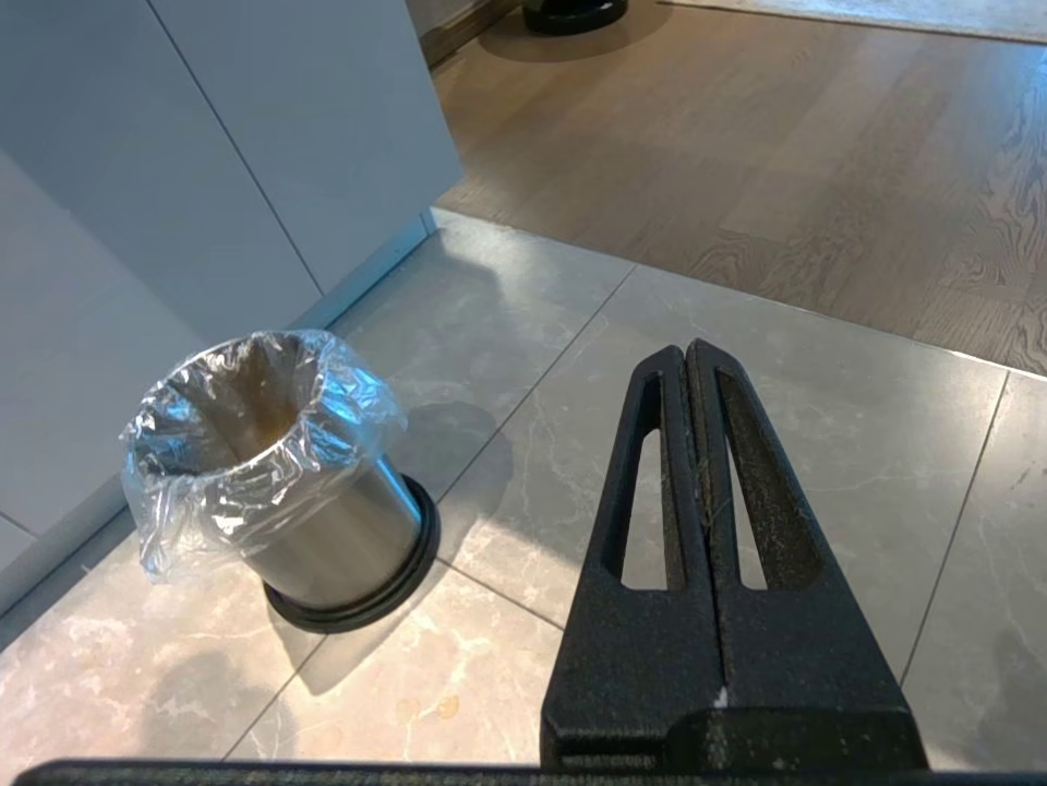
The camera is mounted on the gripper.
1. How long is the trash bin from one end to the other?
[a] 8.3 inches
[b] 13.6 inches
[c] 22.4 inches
b
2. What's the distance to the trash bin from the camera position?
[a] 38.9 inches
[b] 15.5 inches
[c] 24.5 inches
c
